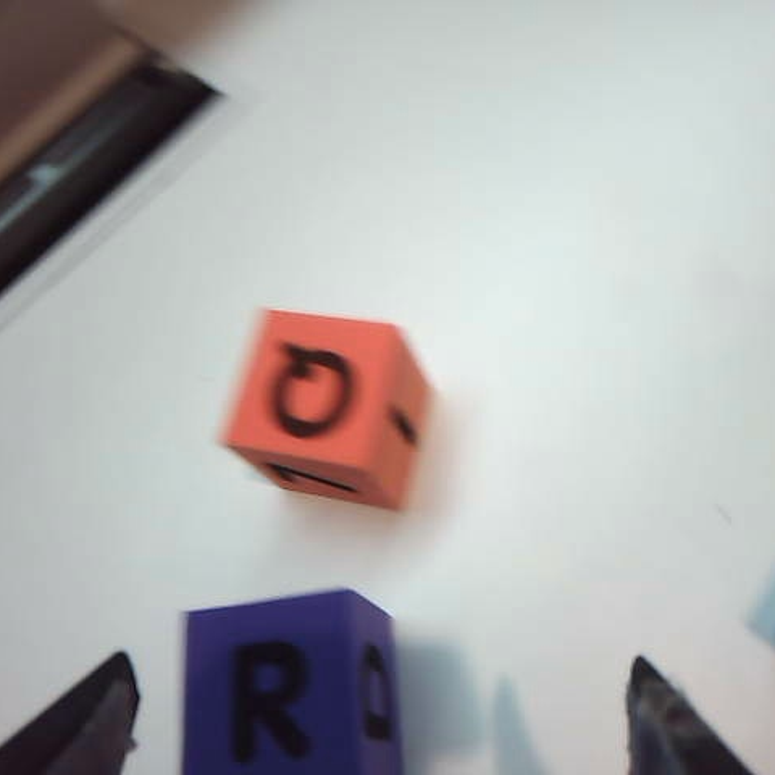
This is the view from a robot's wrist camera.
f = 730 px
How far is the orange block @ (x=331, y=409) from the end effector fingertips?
14.6cm.
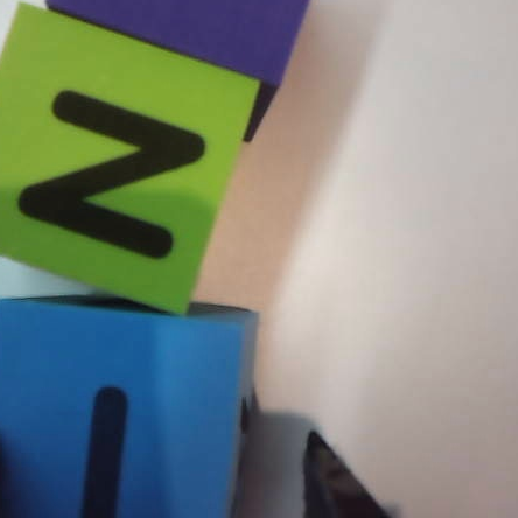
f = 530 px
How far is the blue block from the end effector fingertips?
1.0cm.
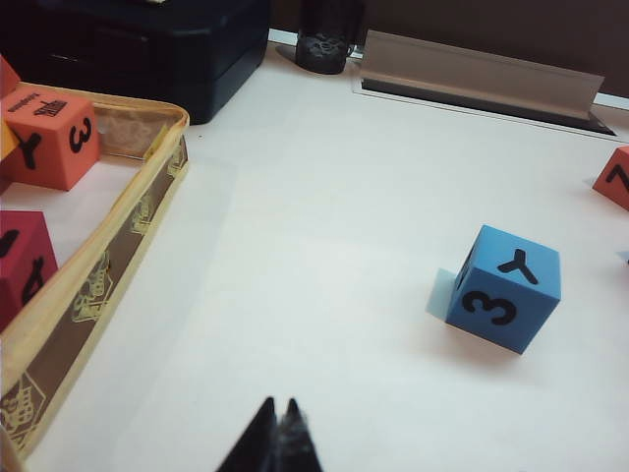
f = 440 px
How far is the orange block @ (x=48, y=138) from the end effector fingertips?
29.0cm.
